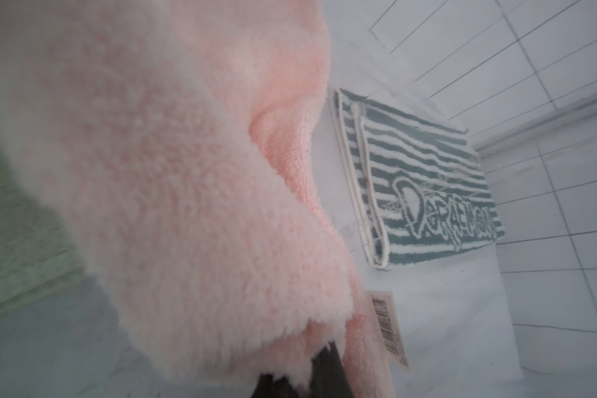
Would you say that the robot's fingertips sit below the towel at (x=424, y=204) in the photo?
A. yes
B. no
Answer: A. yes
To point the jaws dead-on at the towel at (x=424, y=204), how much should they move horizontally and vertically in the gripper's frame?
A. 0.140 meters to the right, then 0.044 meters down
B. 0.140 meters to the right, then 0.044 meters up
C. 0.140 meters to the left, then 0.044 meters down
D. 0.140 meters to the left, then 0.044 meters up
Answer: A. 0.140 meters to the right, then 0.044 meters down
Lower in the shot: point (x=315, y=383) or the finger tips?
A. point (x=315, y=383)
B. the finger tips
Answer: A. point (x=315, y=383)
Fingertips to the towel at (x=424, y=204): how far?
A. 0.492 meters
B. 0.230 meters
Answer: B. 0.230 meters
